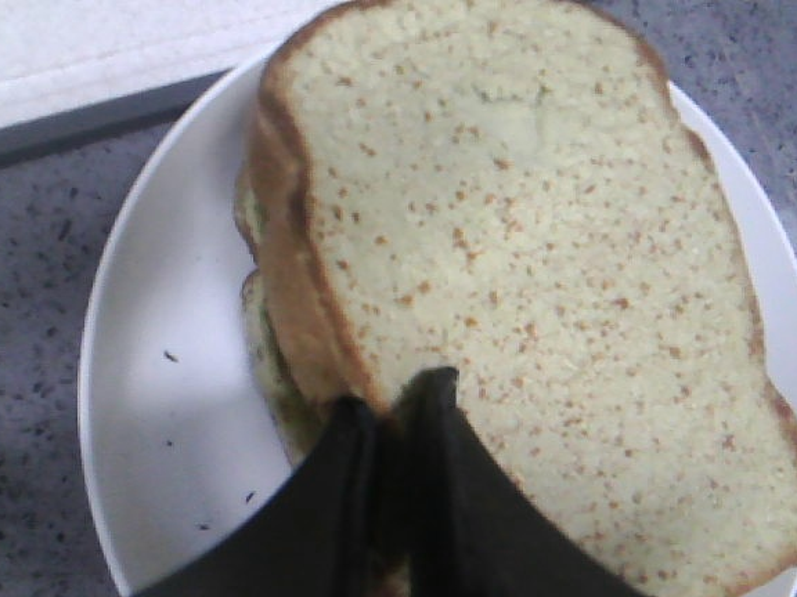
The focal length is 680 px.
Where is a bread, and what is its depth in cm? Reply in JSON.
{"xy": [543, 249], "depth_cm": 13.5}
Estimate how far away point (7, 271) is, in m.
0.139
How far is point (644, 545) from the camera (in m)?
0.134
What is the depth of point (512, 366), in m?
0.129
